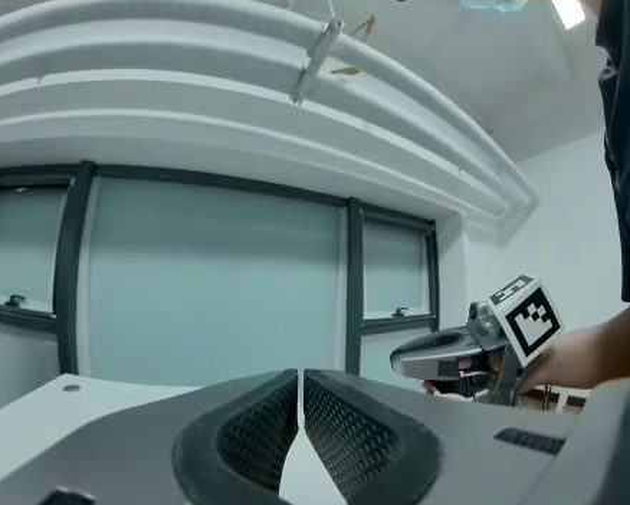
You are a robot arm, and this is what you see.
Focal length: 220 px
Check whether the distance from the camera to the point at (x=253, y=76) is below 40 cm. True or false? false
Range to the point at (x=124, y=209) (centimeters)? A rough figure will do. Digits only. 97
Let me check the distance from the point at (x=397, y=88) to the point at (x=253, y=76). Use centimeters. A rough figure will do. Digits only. 63
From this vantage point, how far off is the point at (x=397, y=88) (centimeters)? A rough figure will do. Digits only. 83
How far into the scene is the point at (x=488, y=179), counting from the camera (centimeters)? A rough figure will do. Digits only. 151
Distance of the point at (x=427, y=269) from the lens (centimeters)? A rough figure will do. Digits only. 189
